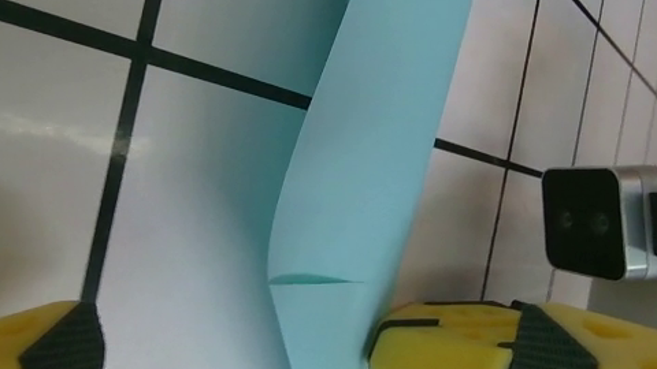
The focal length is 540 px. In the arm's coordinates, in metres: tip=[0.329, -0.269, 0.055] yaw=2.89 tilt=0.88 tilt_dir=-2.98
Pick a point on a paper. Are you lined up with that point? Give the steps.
Paper: at (379, 142)
Where the gripper would land, going straight down: (160, 259)
Offset right in the picture ≈ 0.066 m
Offset up in the picture ≈ 0.020 m
Picture right, in the arm's axes = (cos(yaw), sin(yaw)) = (cos(2.89), sin(2.89)) = (-0.969, 0.249)
Picture up, in the arm's axes = (-sin(yaw), cos(yaw)) = (-0.249, -0.969)
Move = offset right · picture right + offset up · picture up = 0.066 · (-0.969, 0.249) + 0.020 · (-0.249, -0.969) = (-0.069, -0.003) m
New position = tip + move = (0.329, -0.269) + (-0.069, -0.003) = (0.260, -0.272) m
Length of the move = √((-0.069)² + (-0.003)²) = 0.069 m
Lined up (within 0.02 m)? 0.069 ≥ 0.02, so no
